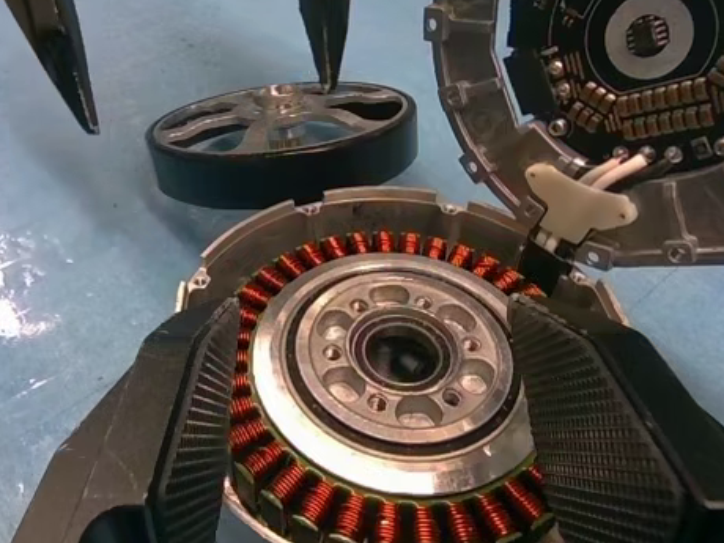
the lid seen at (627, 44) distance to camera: 124 millimetres
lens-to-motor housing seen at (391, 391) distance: 120 millimetres
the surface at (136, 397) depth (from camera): 72 millimetres
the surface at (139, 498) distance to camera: 60 millimetres
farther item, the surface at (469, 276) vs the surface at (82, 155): The surface at (82, 155)
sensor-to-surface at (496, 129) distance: 147 millimetres
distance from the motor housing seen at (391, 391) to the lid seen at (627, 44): 82 millimetres
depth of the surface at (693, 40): 117 millimetres
